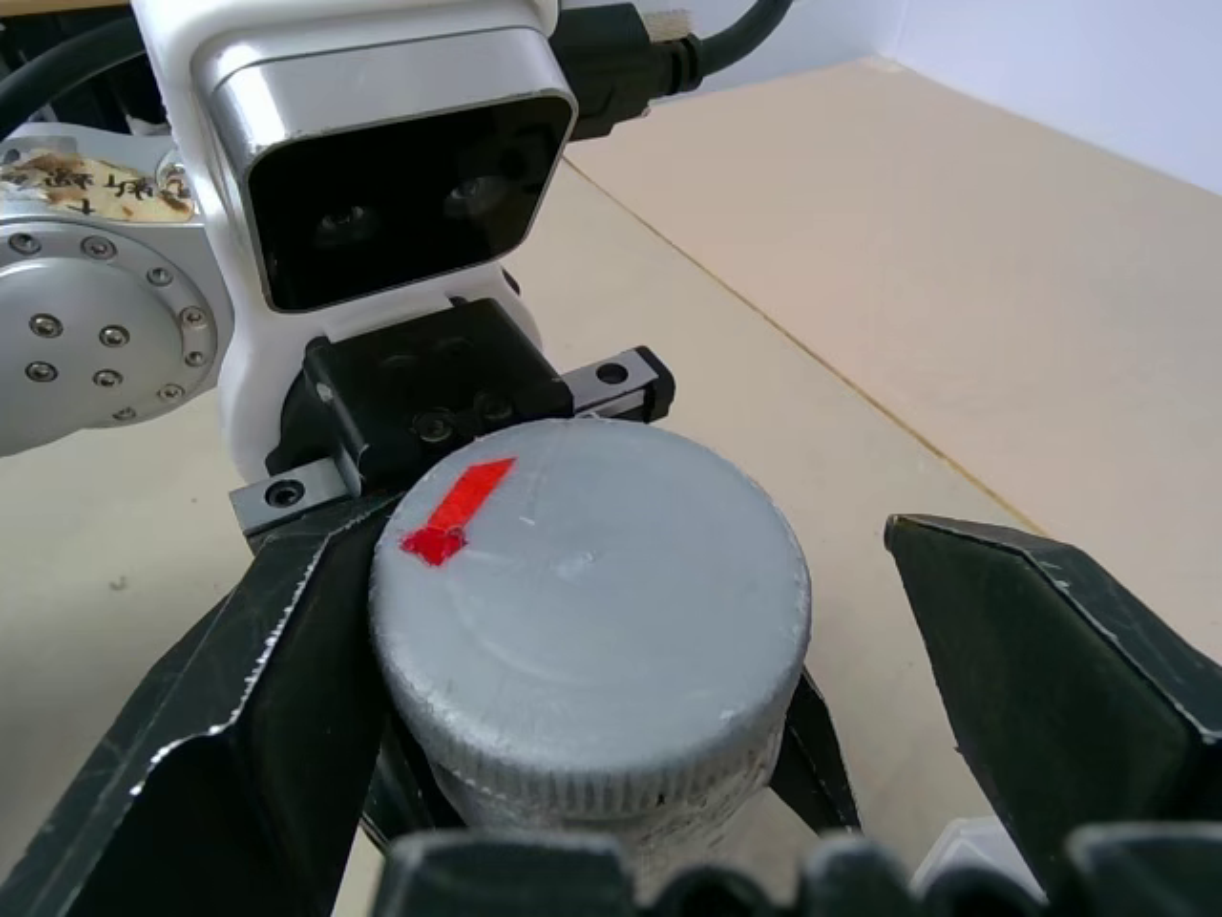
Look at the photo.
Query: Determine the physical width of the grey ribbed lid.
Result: 4.7 centimetres
